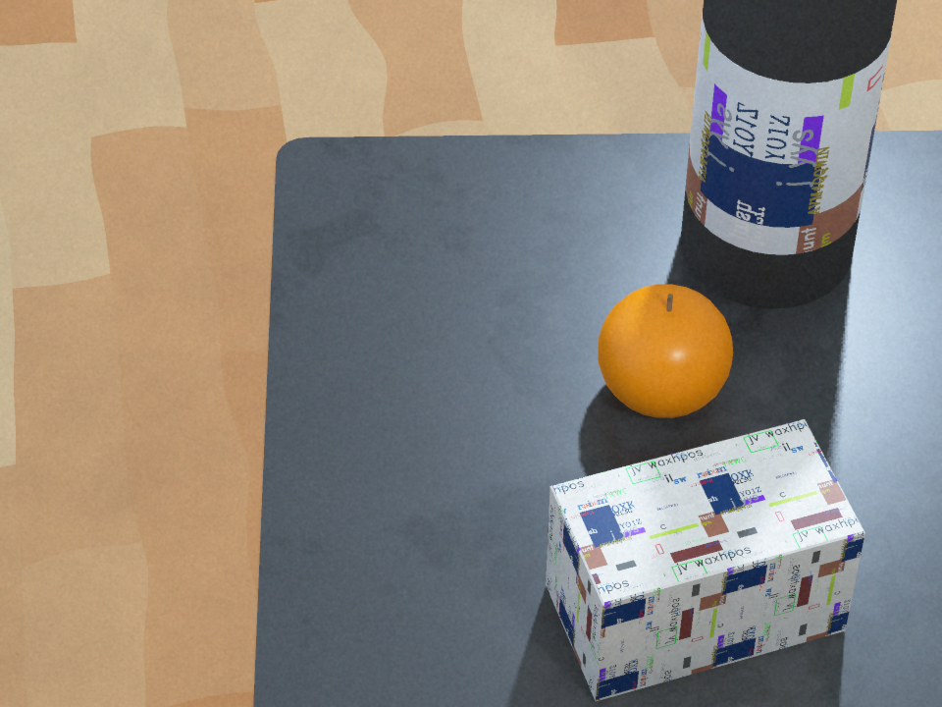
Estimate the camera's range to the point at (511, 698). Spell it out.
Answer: One hundred thirteen centimetres.
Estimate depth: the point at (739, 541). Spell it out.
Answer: One hundred ten centimetres.
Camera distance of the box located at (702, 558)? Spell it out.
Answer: One hundred nine centimetres.
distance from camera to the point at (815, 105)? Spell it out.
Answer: One hundred eighteen centimetres.
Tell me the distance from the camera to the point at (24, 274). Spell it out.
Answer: One hundred thirty centimetres.
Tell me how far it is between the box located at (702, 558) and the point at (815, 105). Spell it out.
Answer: Twenty-three centimetres.
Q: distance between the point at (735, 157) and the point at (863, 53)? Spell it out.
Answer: Nine centimetres.
